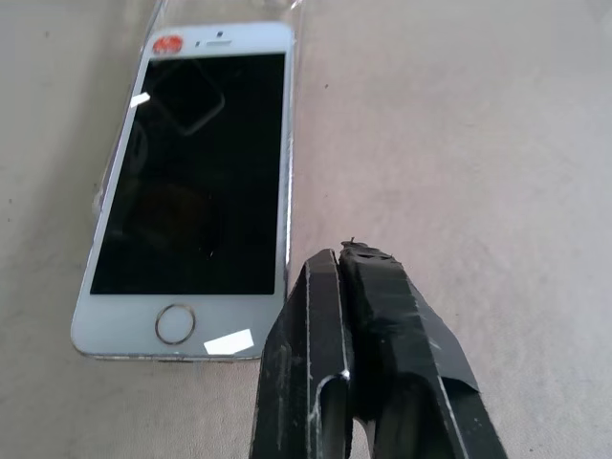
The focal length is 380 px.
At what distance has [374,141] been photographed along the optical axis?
0.471ft

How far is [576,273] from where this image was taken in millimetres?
123

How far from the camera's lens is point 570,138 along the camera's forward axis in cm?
14.4

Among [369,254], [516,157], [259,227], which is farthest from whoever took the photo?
[516,157]

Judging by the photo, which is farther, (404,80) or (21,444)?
(404,80)

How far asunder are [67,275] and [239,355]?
70mm

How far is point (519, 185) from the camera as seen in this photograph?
0.136 m

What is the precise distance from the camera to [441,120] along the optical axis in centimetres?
14.7

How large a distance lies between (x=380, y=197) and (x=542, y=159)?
0.065 metres

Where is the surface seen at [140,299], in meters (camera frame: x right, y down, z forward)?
(-0.045, 0.020, 0.105)

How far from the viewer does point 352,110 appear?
0.149 meters

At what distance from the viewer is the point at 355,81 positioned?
155 mm

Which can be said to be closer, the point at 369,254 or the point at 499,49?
the point at 369,254

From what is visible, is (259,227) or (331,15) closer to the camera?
(259,227)

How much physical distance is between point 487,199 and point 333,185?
0.055m

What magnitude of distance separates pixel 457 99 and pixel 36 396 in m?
0.179

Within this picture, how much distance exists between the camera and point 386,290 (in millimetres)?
68

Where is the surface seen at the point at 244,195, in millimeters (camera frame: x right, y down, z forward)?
(-17, -10, 117)

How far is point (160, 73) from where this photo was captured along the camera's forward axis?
0.141 meters

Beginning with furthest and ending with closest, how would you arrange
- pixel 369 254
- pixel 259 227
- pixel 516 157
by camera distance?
1. pixel 516 157
2. pixel 259 227
3. pixel 369 254

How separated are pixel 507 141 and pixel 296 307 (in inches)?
4.68

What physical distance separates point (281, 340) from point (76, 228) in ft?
0.339

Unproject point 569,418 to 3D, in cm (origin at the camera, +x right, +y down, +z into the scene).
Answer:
(7.6, 5.4, 10.6)
